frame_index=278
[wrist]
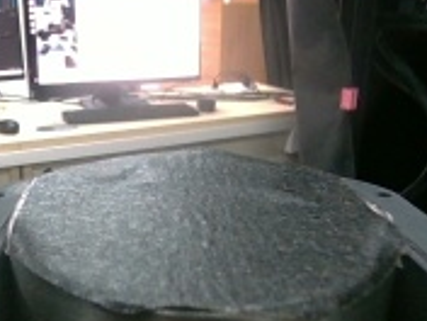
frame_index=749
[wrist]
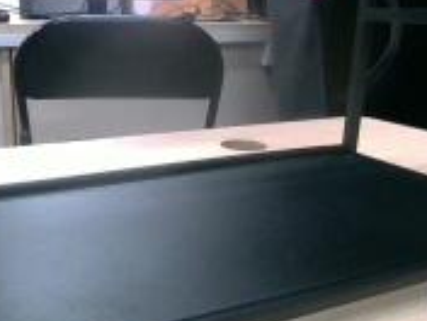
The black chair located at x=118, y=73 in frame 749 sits one thousand eighty-four millimetres from the camera.
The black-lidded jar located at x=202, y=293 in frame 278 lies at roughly sixty-three millimetres from the camera.
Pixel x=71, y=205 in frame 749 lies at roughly three hundred forty millimetres from the camera.
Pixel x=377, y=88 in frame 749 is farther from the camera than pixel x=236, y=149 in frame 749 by one thousand one hundred seventy-two millimetres.
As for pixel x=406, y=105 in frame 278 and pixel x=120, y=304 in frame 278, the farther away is pixel x=406, y=105 in frame 278.
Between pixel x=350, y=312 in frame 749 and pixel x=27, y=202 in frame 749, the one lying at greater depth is pixel x=27, y=202 in frame 749.
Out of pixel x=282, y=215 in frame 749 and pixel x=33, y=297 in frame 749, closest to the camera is pixel x=33, y=297 in frame 749.
